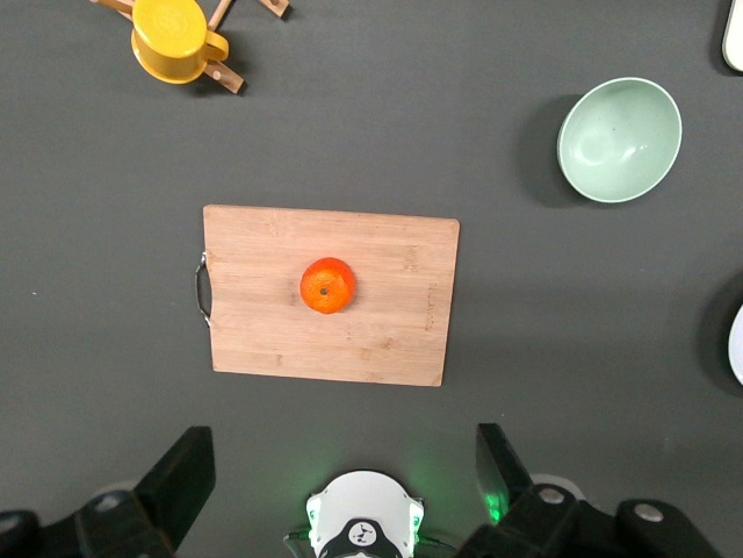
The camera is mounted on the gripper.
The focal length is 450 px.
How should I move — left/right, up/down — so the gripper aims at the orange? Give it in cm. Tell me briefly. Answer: 4.6cm left and 3.1cm up.
